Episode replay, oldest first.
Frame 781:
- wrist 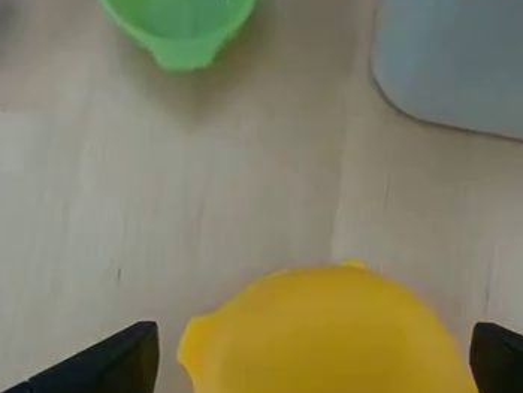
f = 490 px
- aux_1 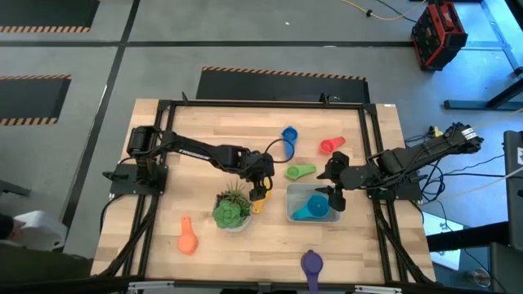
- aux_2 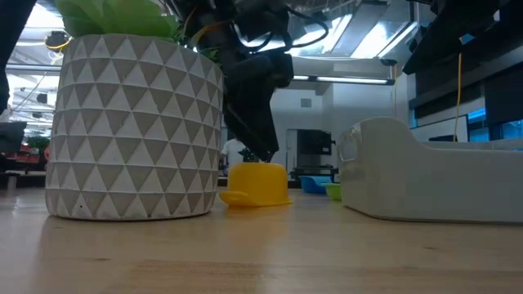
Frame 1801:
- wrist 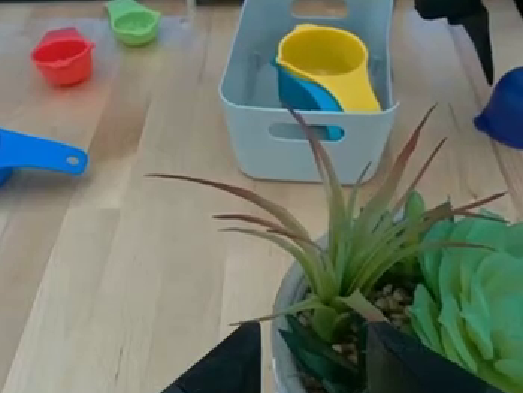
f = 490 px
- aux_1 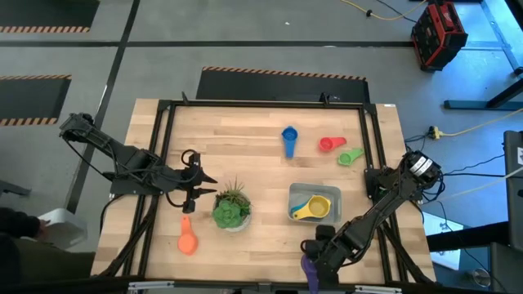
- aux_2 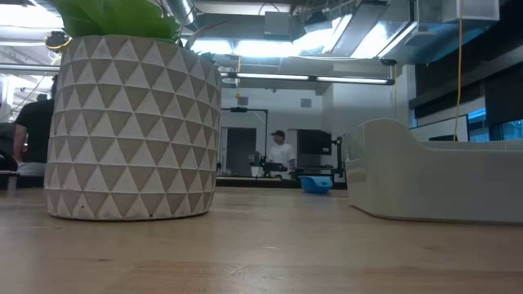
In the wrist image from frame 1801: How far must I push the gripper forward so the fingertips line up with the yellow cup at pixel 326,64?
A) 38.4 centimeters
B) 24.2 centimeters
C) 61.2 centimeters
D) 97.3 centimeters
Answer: A) 38.4 centimeters
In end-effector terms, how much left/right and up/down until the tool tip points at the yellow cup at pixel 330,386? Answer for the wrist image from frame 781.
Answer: 0.6 centimeters right and 1.7 centimeters down.
